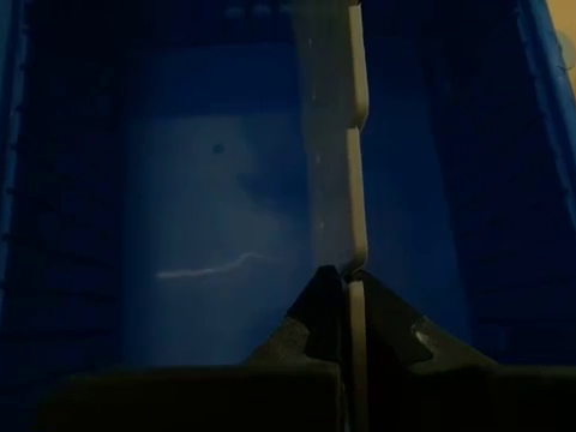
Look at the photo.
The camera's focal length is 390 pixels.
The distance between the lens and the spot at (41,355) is 28.5 centimetres.
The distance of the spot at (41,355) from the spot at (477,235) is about 39.5 centimetres.
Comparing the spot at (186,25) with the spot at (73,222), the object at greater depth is the spot at (186,25).
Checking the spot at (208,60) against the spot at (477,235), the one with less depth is the spot at (477,235).
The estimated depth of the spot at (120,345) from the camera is 38.9 centimetres.
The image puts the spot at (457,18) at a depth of 41.7 centimetres.
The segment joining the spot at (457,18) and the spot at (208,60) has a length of 29.8 centimetres.
